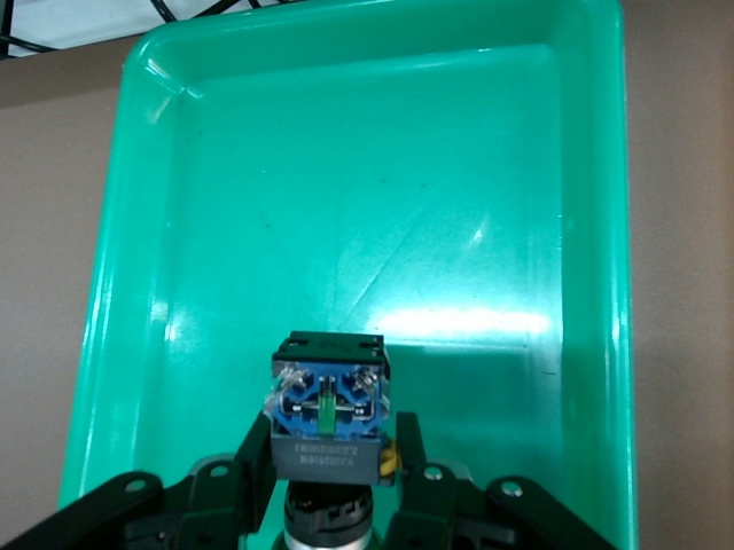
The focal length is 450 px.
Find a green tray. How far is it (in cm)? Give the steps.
Pixel: (398, 169)
Opposite edges: (100, 233), (627, 275)
Size in the image = √((627 − 100)² + (275 − 233)²) = 529 px
Actual size ≈ 24.9 cm
Depth = focal length × actual size / size in the image = 450 × 24.9 / 529 = 21.2 cm
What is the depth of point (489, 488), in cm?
10.9
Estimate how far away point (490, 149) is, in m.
0.215
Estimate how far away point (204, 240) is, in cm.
24.6
